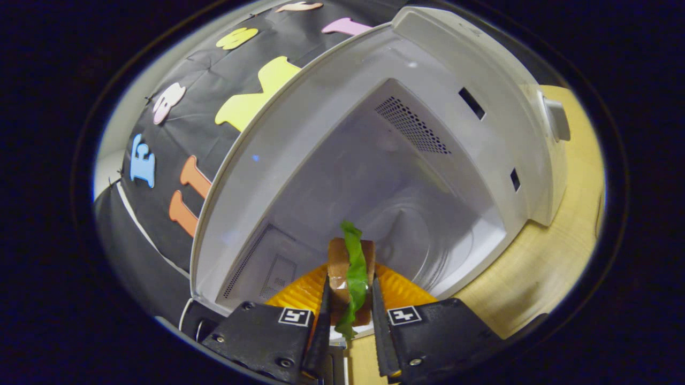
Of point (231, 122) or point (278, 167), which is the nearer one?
point (278, 167)

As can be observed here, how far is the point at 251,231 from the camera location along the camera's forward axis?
82 millimetres

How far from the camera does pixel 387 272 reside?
4.47 inches

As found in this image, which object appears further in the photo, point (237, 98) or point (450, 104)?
point (237, 98)

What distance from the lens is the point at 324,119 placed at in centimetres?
6.3

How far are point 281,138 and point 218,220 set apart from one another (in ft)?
0.202

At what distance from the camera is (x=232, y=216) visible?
0.076 m

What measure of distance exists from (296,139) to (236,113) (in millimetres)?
593

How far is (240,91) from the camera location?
416mm

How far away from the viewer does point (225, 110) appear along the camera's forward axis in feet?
1.403

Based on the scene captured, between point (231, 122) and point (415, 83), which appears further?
point (231, 122)

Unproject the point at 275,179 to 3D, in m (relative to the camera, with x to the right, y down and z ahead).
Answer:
(-0.030, -0.009, 0.072)

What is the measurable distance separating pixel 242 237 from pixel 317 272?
62 mm

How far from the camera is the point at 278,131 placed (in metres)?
0.063

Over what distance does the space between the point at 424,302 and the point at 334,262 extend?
0.066m

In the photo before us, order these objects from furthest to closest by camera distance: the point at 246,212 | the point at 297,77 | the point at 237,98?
the point at 237,98
the point at 246,212
the point at 297,77

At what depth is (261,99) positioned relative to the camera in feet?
1.436

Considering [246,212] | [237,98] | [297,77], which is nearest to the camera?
[297,77]

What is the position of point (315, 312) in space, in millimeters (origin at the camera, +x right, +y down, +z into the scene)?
(-15, 67, 68)

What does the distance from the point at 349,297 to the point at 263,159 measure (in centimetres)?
10.4

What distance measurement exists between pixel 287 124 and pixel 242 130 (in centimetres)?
54.7

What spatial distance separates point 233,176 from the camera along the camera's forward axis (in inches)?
2.68

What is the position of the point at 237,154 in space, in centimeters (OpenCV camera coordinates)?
(-4.8, -2.1, 6.4)
